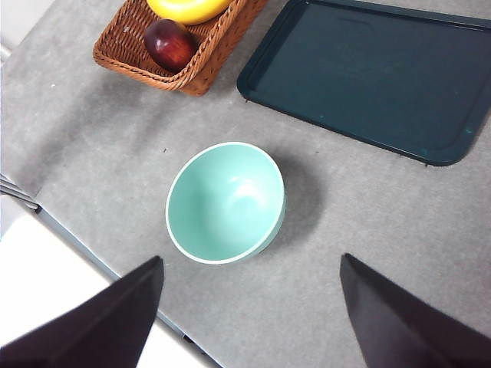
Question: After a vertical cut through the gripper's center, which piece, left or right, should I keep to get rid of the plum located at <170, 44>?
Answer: right

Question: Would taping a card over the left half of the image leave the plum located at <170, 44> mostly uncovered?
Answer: no

